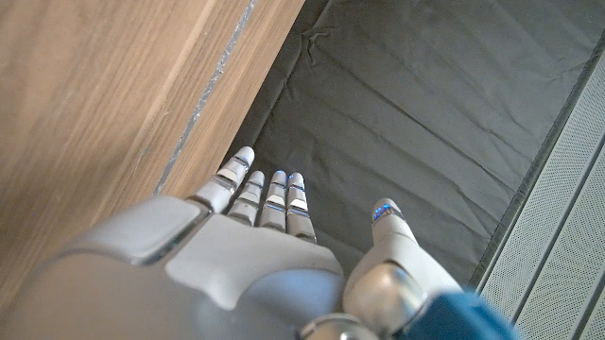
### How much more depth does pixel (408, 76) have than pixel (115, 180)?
My estimate is 38.4 centimetres.

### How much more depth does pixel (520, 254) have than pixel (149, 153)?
My estimate is 96.9 centimetres.

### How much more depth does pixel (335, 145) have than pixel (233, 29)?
My estimate is 30.0 centimetres.

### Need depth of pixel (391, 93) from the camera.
Pixel (391, 93) sits about 57.6 centimetres away.

